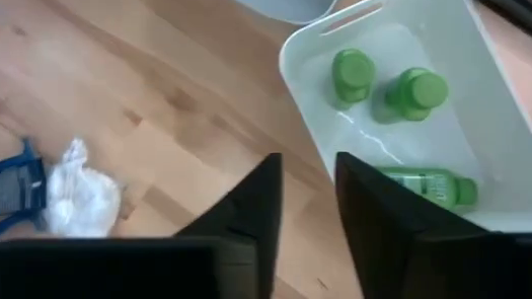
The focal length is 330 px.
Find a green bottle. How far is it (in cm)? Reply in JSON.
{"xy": [353, 66], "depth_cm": 20.5}
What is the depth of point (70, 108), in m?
0.317
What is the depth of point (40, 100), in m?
0.319
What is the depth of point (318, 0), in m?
0.310
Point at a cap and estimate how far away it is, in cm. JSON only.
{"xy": [465, 185], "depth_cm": 27.4}
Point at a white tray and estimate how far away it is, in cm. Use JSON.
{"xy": [413, 26], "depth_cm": 29.7}
